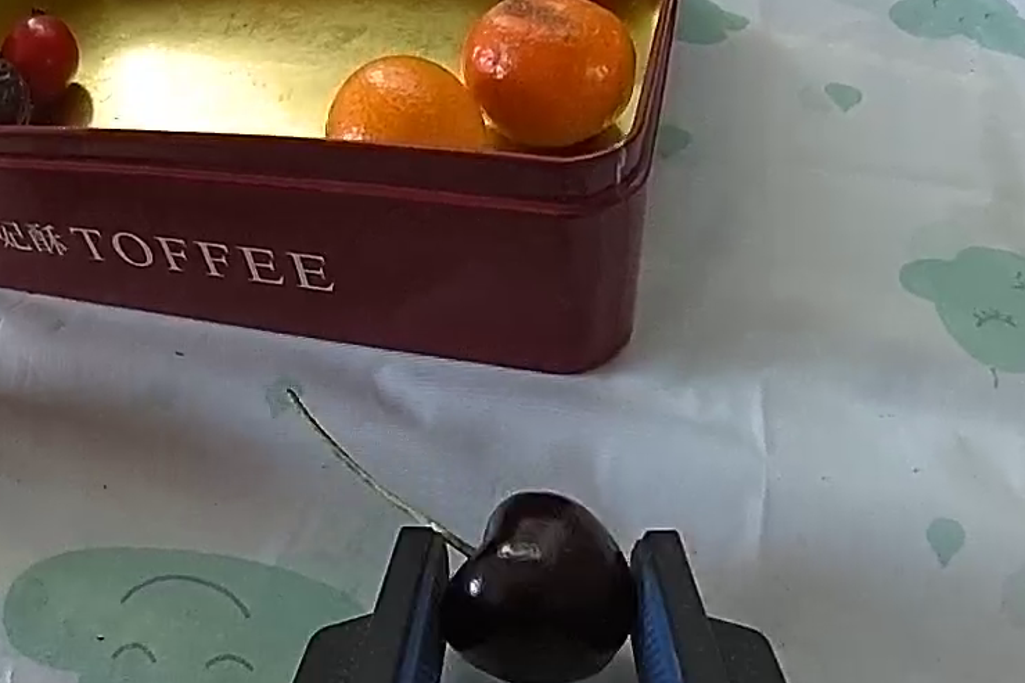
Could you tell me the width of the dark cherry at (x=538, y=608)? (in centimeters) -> 2.4 cm
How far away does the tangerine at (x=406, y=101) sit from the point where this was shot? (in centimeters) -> 17.3 cm
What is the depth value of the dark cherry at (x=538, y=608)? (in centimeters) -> 10.7 cm
